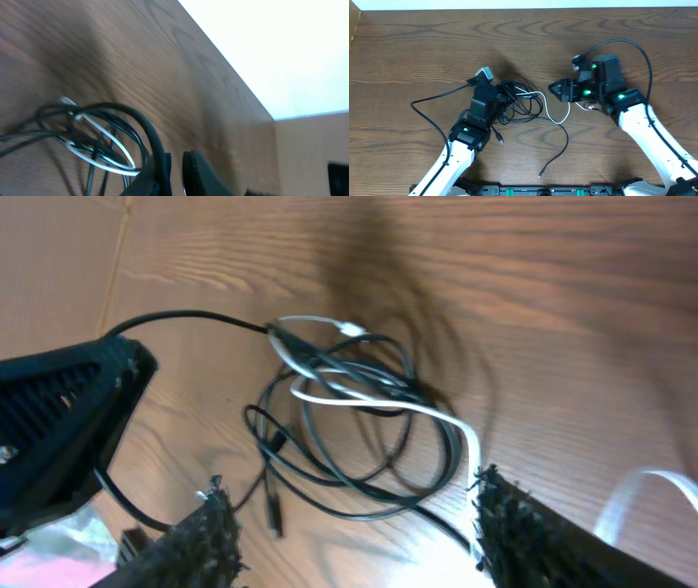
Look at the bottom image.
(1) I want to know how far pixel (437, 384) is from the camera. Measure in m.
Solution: 0.261 m
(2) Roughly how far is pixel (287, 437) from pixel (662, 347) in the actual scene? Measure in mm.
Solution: 290 mm
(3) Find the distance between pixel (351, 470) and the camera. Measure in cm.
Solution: 30.2 cm
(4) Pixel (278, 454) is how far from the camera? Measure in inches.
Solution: 14.1 in
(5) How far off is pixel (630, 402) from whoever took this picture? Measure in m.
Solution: 0.189 m
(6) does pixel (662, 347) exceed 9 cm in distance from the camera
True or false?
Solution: True
